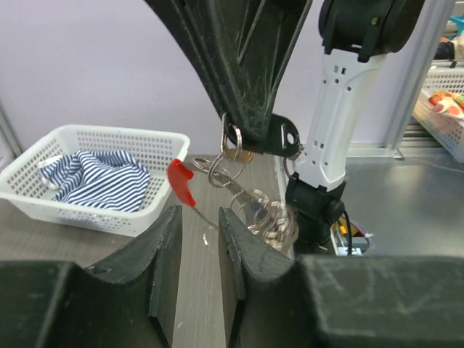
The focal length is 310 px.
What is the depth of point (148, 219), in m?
0.56
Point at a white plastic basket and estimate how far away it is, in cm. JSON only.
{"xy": [153, 147], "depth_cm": 72.6}
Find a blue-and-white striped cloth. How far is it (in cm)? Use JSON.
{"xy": [100, 179], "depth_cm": 67.2}
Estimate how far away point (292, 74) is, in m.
0.72
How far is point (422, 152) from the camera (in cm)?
76.7
